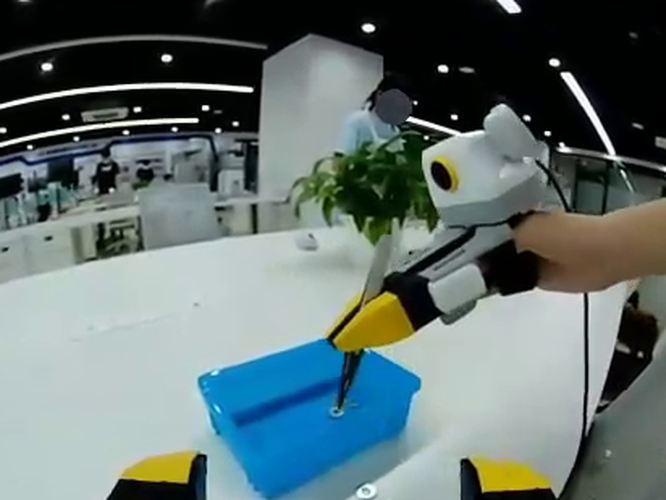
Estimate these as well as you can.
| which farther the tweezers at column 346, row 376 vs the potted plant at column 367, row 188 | The potted plant. |
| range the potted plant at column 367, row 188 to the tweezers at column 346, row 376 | 1.9 ft. |
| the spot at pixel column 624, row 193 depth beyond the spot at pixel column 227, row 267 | 9.1 ft. |
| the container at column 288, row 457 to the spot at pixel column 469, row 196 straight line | 0.7 ft. |
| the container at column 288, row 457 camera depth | 0.7 ft. |
